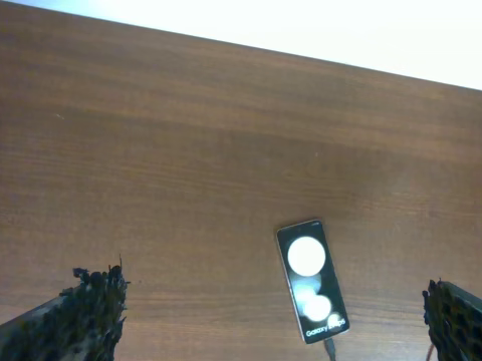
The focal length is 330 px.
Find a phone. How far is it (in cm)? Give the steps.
Location: (313, 285)
Endpoints: (296, 225), (327, 337)
Apparent size = √((327 − 296)² + (337 − 225)²) = 116 px
Real size ≈ 16.4 cm
Distance = focal length × real size ÷ apparent size = 330 × 16.4 ÷ 116 = 46.7 cm
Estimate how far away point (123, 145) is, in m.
0.461
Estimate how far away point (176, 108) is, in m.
0.488
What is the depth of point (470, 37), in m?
0.478
